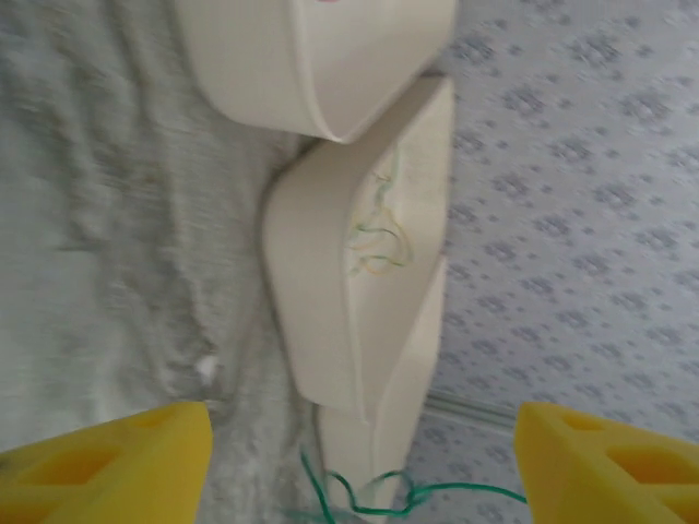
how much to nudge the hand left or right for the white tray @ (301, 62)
2.6 cm left
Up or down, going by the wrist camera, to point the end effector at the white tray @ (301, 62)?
up
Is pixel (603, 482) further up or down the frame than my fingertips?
down
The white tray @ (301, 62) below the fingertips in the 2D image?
no
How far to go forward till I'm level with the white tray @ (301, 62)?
~13.5 cm
